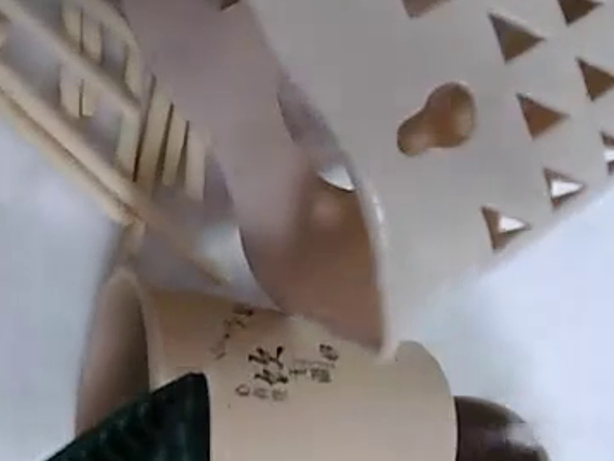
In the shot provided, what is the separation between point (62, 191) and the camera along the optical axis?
0.207 m

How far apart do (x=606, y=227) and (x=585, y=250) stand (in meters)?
0.010

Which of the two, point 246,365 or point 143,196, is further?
point 143,196

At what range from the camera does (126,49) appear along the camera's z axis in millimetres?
203

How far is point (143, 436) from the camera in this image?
112 millimetres

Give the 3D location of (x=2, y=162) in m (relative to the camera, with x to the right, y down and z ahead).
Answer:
(-0.080, -0.018, 0.201)

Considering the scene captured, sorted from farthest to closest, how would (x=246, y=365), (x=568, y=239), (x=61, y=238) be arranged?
1. (x=568, y=239)
2. (x=61, y=238)
3. (x=246, y=365)

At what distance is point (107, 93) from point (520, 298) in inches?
5.84

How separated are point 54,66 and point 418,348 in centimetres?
12.1

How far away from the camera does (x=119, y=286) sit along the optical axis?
7.80 inches

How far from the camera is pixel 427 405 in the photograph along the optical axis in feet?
0.639

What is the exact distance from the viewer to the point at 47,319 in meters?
0.212

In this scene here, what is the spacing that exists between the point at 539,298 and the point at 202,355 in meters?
0.140

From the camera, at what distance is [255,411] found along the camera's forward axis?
166 mm

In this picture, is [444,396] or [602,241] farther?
[602,241]

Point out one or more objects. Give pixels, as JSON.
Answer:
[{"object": "basket", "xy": [504, 64]}]

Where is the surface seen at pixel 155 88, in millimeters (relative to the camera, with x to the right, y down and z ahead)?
(-41, -38, 208)

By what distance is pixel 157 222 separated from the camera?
212 millimetres
